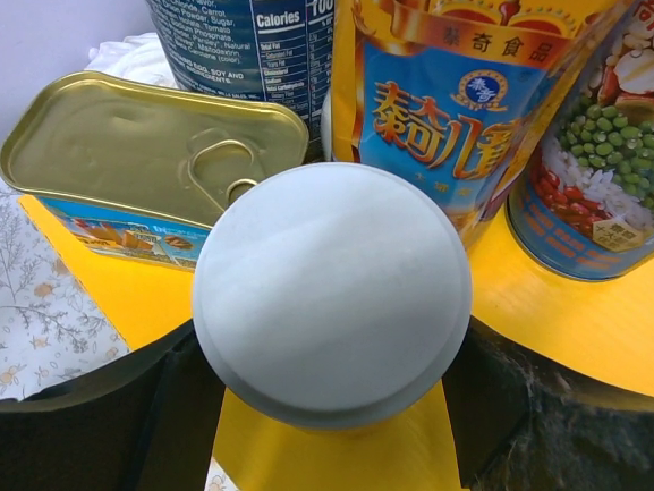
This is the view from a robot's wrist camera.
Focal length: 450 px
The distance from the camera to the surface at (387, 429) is 15.6 cm.
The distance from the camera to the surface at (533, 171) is 16.5 cm.
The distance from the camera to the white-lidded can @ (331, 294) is 9.7 cm.
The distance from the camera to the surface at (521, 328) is 17.3 cm.
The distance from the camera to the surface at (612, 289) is 18.1 cm.
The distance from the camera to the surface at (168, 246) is 16.2 cm.
